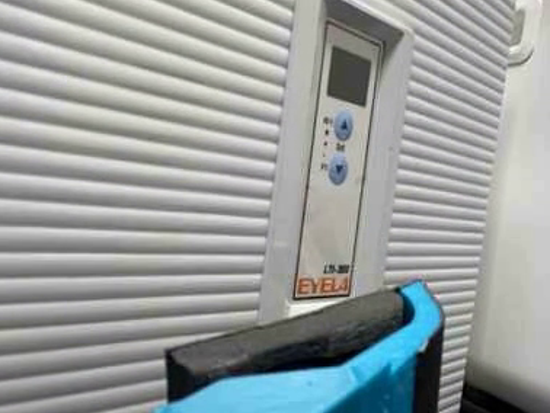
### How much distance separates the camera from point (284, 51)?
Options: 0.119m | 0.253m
0.253m

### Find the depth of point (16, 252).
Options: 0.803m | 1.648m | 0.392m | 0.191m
0.191m

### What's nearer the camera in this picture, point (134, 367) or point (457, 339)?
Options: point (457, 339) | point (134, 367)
point (134, 367)

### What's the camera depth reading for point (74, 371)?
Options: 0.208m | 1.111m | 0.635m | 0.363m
0.208m

